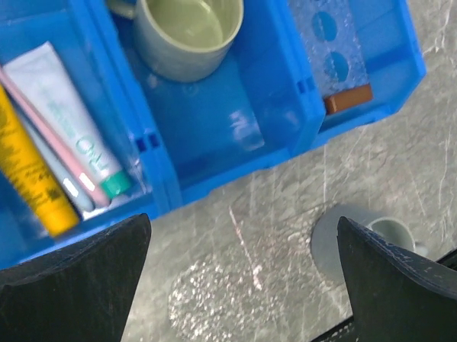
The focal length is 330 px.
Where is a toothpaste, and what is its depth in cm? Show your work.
Location: (37, 72)
Opposite edges: (25, 53), (110, 197)
Span in pixels = sqrt((110 - 25)^2 + (197 - 53)^2) = 167 px
True span: about 15.8 cm
Depth = focal length * true span / span in pixels = 330 * 15.8 / 167 = 31.2 cm
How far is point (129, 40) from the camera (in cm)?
34.9
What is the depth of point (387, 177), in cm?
48.6
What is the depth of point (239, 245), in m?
0.407
